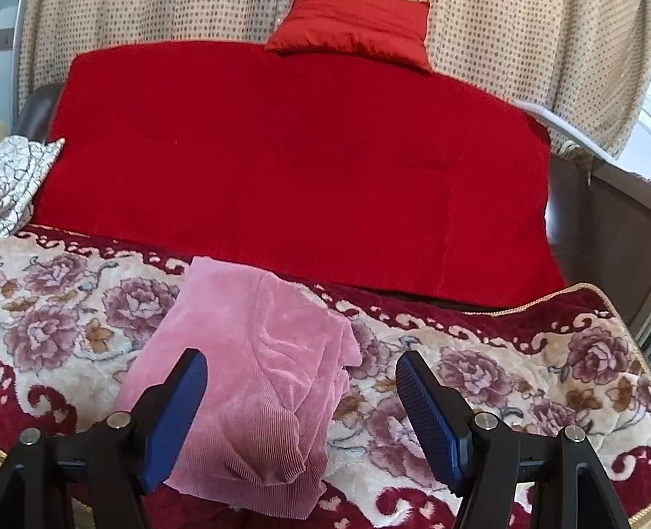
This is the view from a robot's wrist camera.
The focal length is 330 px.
How far back from the lens is pixel (188, 303)?
[A] 167 centimeters
[B] 36 centimeters
[C] 100 centimeters
[D] 60 centimeters
B
Between pixel (83, 372) and pixel (188, 303), how far is it?
[A] 17 centimeters
[B] 36 centimeters
[C] 25 centimeters
[D] 12 centimeters
A
Am I right that pixel (83, 372) is closer to the camera than pixel (546, 185), or not?
[A] No
[B] Yes
B
How do pixel (184, 509) and pixel (578, 224) compare, which is closer to the camera?
[A] pixel (184, 509)
[B] pixel (578, 224)
A
Is pixel (374, 468) in excess of 10 centimeters from the lens?
[A] Yes
[B] No
A
